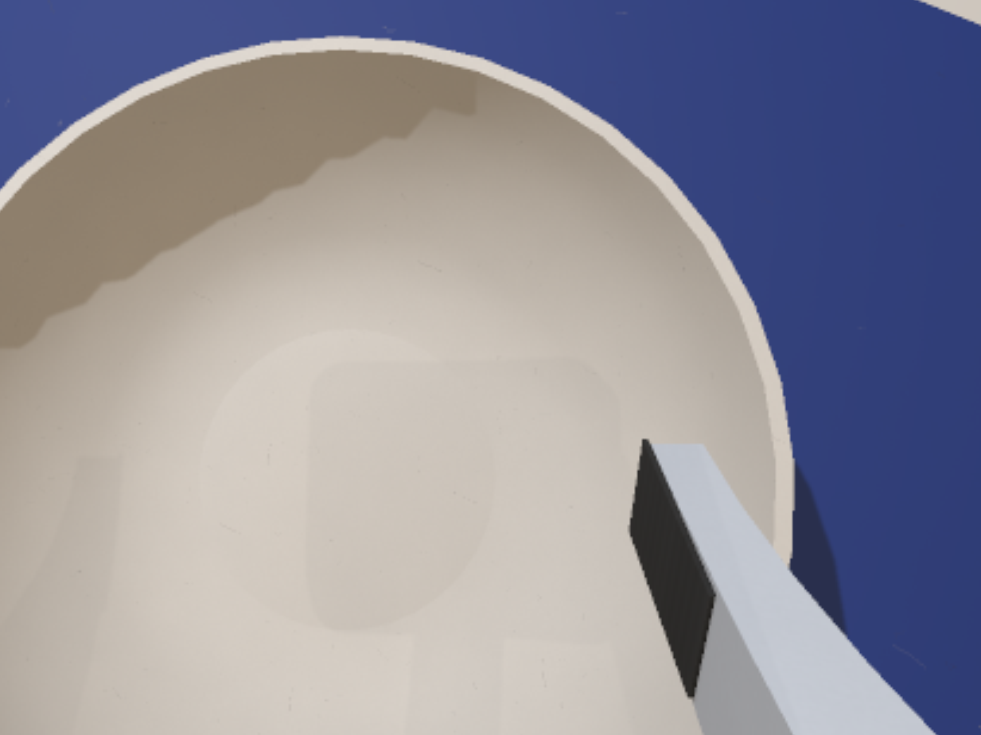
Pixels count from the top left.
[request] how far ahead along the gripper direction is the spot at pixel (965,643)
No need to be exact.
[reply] about 4 cm
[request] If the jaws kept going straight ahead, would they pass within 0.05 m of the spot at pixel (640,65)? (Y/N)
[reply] N
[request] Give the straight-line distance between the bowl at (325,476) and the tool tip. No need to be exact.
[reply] about 9 cm
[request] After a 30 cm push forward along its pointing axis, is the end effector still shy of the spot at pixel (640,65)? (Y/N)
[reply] N
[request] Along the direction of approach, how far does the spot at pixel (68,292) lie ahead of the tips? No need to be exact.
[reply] about 8 cm
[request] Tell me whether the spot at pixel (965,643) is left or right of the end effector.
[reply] right
